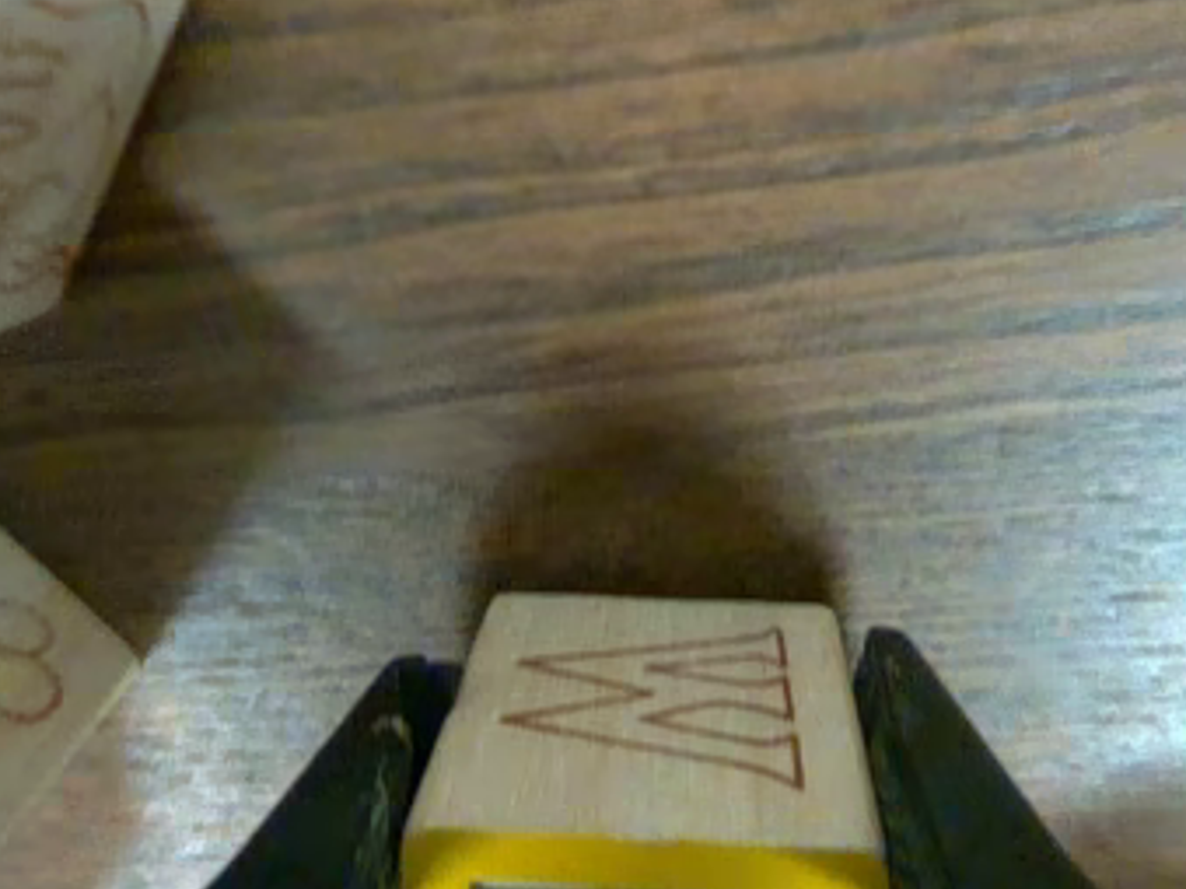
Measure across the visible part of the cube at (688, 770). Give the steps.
Actual size: about 2.9 cm
Edge pixels: (428, 770), (865, 770)
Size in pixels = 865 - 428 = 437 px
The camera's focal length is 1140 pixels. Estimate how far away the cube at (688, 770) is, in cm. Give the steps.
Distance = focal length * actual size / size in pixels = 1140 * 2.9 / 437 = 7.6 cm
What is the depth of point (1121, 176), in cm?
9.7
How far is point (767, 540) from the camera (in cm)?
10.6
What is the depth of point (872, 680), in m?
0.088
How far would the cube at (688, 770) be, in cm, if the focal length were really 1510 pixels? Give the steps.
Distance = focal length * actual size / size in pixels = 1510 * 2.9 / 437 = 10.0 cm
